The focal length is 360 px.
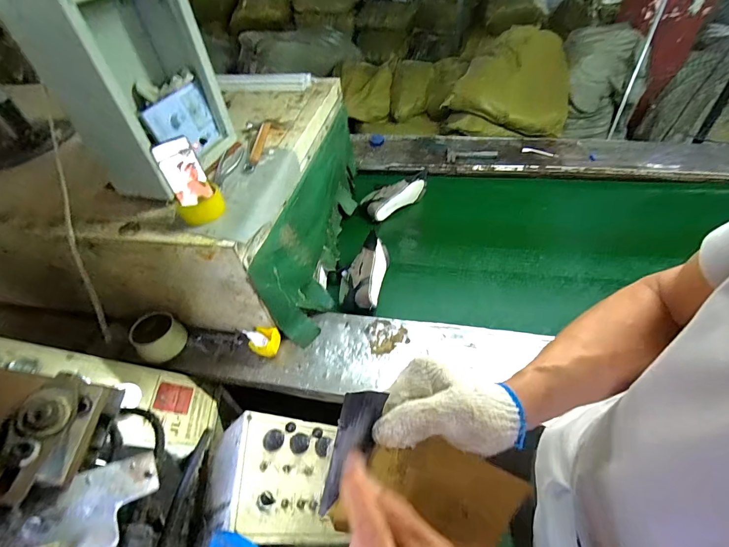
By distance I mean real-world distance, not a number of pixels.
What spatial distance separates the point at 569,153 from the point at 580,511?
141.5 cm

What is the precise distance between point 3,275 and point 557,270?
5.086 feet

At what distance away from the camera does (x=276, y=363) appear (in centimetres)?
93.0

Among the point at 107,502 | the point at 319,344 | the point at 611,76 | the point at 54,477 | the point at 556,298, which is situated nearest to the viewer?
the point at 54,477

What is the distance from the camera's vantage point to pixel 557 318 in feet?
3.399

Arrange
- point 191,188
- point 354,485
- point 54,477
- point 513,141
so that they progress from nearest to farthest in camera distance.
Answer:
1. point 354,485
2. point 54,477
3. point 191,188
4. point 513,141

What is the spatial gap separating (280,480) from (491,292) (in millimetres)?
763

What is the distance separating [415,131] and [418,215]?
1211 millimetres

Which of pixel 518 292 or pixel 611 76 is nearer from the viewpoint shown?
pixel 518 292

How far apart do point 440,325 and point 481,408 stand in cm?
69.4

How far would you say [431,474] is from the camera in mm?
297

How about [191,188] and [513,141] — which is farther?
[513,141]

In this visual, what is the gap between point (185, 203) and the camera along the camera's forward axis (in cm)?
78.1

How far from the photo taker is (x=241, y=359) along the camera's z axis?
95.0 cm

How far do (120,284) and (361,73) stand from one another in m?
1.845

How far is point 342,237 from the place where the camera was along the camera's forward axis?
129.5 cm

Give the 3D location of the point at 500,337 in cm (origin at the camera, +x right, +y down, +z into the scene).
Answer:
(34.6, 16.3, 92.3)

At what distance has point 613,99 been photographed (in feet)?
6.612

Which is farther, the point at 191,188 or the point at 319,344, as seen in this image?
the point at 319,344

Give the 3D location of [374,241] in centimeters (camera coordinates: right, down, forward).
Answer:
(3.0, -10.2, 114.4)

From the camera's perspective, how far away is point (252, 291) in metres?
0.842

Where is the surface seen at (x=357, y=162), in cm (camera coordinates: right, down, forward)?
(-3.0, -47.0, 153.4)

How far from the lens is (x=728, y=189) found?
1265 mm
